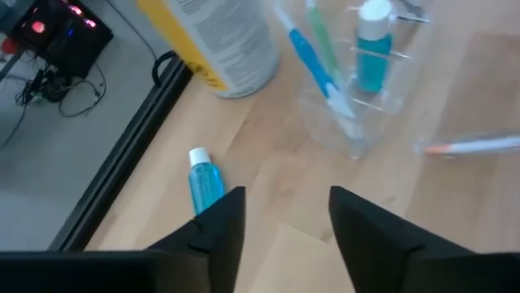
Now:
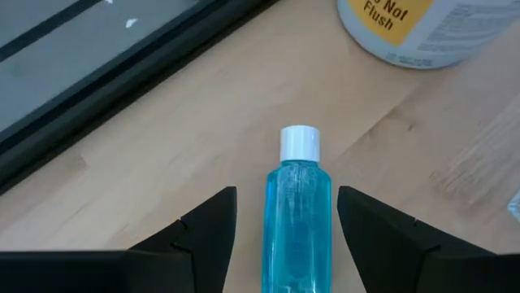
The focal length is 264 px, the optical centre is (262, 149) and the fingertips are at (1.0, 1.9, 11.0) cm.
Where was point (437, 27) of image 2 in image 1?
[230, 76]
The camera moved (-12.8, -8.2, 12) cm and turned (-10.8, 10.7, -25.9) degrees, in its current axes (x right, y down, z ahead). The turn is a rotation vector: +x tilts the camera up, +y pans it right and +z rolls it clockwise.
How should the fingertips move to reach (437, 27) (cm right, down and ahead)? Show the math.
In image 1: (230, 76)
Lens distortion: small
With the camera's turn undone = (230, 76) rotated by (10.8, -10.7, 25.9) degrees = (227, -2)
Shift in x = 227 - 437 = -210 px
Pixels from centre = 227 - 262 = -35 px
Depth = (focal length * move right - pixels from centre * move ahead) / shift = (264 * (-12.8) - (-35) * 12) / (-210) = (-3379.2 - (-420)) / (-210) = -2959.2 / (-210) = 14.1 cm
Right of the camera: about 9.5 cm
Down from the camera: about -6.6 cm
Offset = (right, down, depth) - fingertips = (9.5, -6.6, 14.1) - (1.0, 1.9, 11.0) = (8.5, -8.5, 3.1) cm
Would closing now pinch that exact spot? no
